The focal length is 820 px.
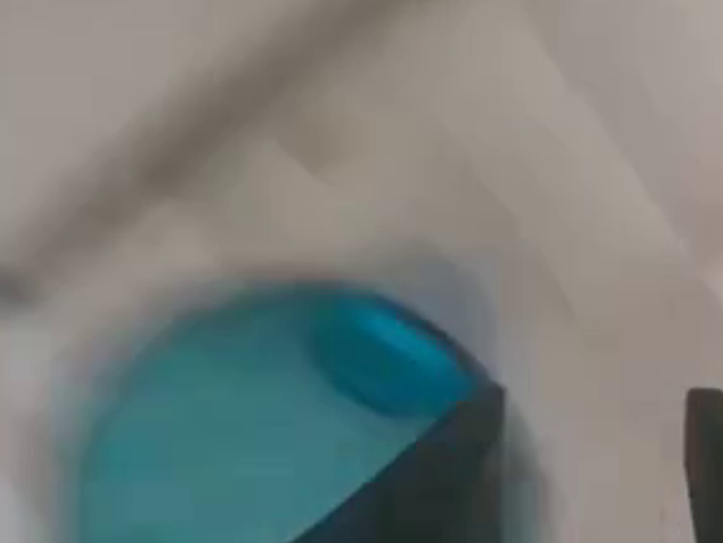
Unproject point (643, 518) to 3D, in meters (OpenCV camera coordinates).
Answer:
(0.108, 0.096, 0.305)

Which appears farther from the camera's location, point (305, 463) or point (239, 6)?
point (305, 463)

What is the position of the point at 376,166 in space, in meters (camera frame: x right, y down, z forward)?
(0.007, -0.038, 0.305)

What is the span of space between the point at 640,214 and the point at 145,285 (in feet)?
0.605

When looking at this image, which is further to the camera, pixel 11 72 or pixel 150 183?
pixel 150 183

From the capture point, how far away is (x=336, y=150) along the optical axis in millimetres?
307

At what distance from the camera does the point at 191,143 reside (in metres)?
0.318

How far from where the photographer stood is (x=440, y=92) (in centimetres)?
29.7

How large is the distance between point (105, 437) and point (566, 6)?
23.6cm

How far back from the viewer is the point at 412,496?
2.86 inches

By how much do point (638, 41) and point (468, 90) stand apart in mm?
62

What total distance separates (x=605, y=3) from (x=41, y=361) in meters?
0.247

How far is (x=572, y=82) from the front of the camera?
287mm

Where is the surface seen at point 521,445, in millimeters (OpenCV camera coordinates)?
(61, 66, 310)

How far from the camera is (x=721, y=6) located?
273 millimetres

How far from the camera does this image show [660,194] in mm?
286

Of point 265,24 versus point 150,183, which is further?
point 150,183

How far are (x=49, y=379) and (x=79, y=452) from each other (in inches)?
1.21

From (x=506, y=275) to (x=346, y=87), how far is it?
0.088m

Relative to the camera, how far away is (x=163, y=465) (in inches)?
13.35

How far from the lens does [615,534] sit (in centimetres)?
30.8
